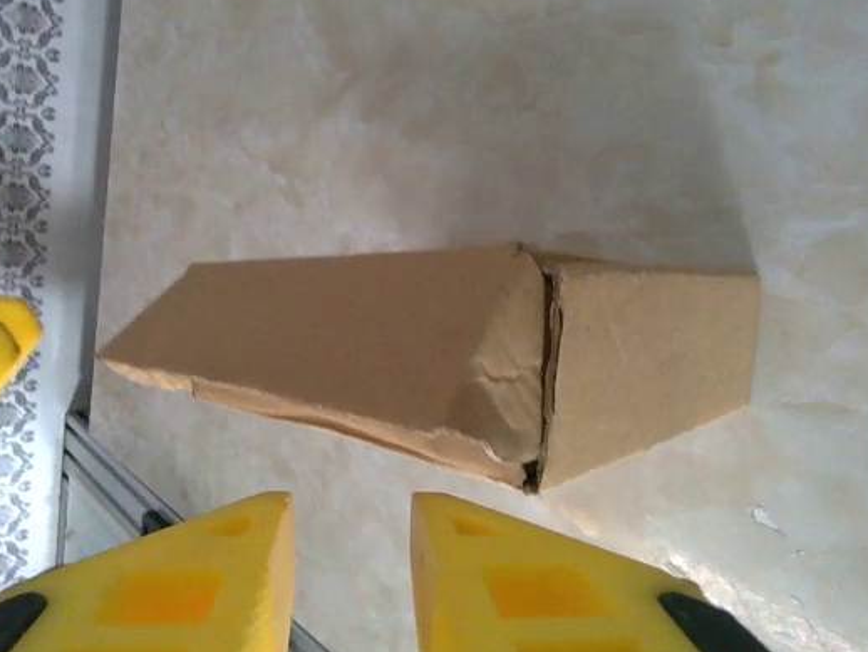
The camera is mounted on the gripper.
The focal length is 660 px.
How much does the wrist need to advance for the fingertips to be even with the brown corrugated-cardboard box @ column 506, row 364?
roughly 4.6 cm

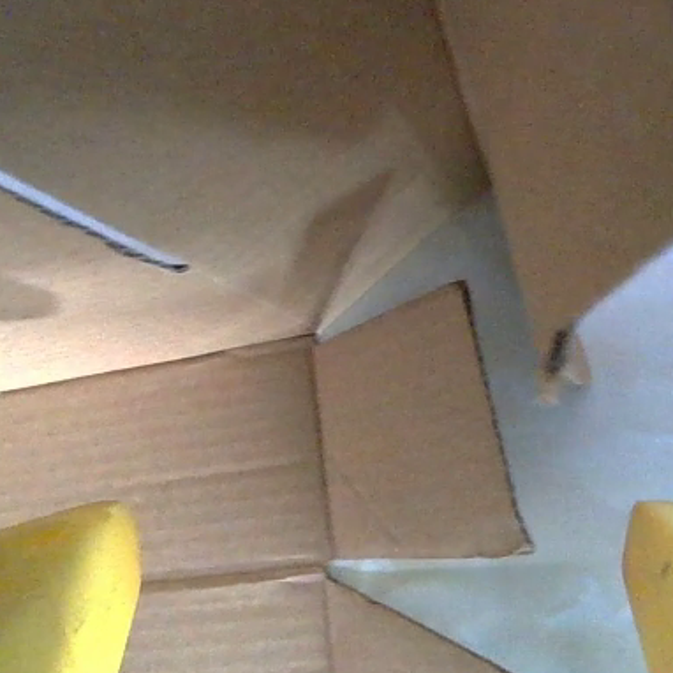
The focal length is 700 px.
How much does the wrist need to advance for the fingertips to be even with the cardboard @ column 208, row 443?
roughly 5.5 cm

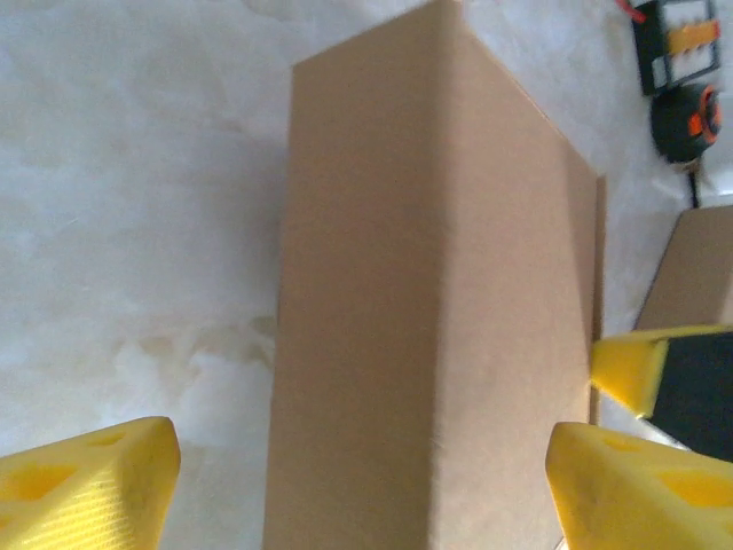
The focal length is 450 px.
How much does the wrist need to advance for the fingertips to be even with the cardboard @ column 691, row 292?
roughly 23.5 cm

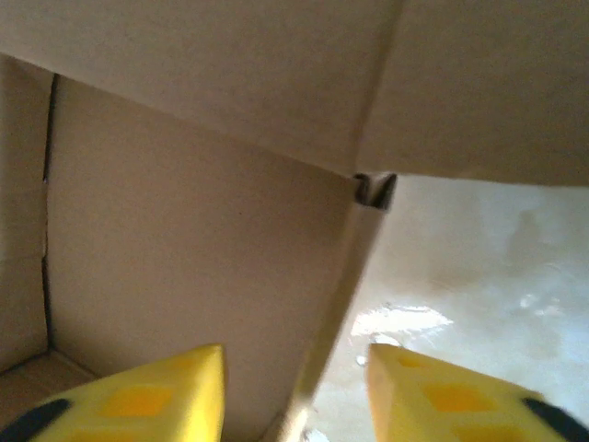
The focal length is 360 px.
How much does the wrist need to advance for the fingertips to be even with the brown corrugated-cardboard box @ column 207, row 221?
roughly 5.7 cm

